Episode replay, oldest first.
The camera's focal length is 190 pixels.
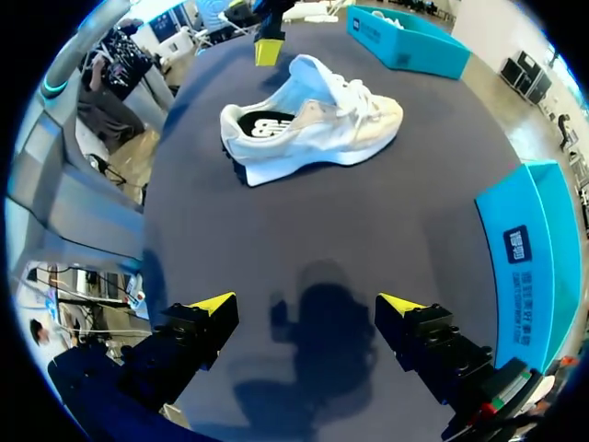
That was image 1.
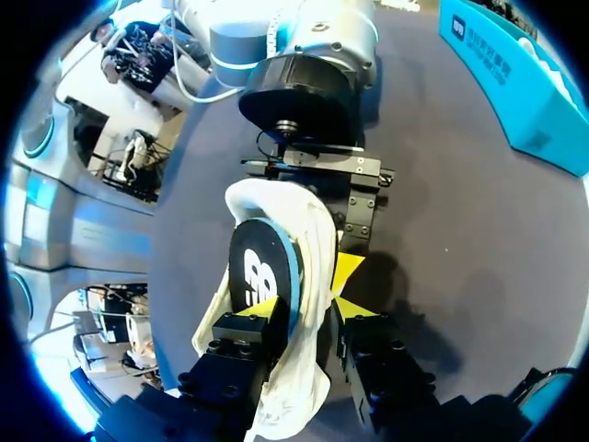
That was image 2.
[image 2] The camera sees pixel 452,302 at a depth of 15 cm.
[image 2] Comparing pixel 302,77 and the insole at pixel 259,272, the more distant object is the insole at pixel 259,272.
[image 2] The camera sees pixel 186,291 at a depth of 25 cm.
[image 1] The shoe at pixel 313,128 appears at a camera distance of 21 cm.
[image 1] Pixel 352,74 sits 36 cm from the camera.
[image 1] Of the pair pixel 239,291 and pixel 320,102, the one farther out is pixel 239,291.
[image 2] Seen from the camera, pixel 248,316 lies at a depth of 9 cm.
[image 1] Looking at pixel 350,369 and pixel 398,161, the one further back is pixel 398,161.
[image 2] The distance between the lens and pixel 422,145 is 18 cm.
